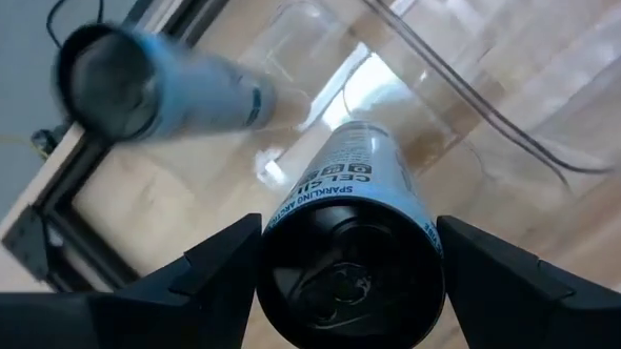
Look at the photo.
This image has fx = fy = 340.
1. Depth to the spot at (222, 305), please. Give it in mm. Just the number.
73
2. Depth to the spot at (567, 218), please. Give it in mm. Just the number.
270
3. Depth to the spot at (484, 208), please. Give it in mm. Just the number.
283
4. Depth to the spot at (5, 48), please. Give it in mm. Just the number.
1357
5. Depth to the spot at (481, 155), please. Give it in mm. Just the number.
276
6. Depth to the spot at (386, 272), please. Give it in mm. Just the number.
92
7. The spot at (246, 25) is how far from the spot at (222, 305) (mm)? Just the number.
276
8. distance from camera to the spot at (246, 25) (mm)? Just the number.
296
